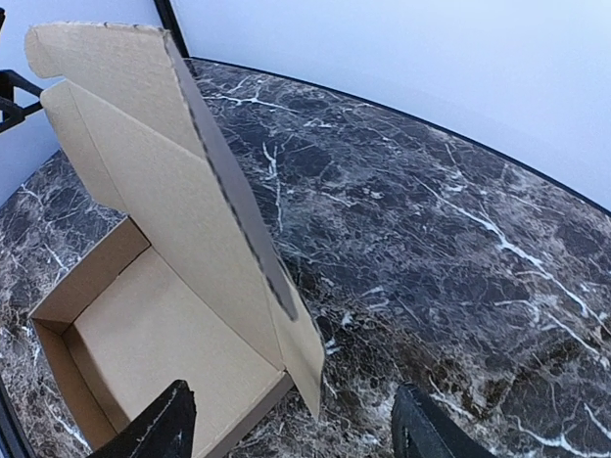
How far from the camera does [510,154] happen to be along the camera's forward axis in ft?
1.451

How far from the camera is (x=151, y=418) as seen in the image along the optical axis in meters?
0.067

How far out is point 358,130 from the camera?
486 mm

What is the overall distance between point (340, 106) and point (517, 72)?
286mm

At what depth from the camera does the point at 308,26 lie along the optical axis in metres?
0.515

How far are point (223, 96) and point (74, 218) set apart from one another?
35.2cm

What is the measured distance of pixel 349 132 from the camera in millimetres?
485

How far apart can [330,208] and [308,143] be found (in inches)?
5.03

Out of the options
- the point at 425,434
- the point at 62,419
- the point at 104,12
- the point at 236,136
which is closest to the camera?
the point at 425,434

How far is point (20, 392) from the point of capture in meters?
0.290

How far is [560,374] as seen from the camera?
0.252 m

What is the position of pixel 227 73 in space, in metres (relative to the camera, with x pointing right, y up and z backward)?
(-0.164, 0.332, -0.653)

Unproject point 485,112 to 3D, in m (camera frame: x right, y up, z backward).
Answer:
(0.267, 0.172, -0.428)

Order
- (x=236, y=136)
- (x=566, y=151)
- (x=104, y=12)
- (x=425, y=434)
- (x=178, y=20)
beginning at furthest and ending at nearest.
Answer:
(x=178, y=20) > (x=104, y=12) > (x=236, y=136) > (x=566, y=151) > (x=425, y=434)

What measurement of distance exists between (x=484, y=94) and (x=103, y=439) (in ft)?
2.042

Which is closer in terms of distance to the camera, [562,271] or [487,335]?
[487,335]

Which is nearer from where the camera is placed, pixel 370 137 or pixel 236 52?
pixel 370 137

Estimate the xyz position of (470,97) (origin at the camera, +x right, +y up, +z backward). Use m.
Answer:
(0.244, 0.193, -0.429)

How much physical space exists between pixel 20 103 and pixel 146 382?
2.178 feet

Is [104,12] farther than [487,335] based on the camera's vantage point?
Yes

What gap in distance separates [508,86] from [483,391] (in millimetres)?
381

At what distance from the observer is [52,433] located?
0.262 meters

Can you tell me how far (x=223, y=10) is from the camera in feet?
1.961
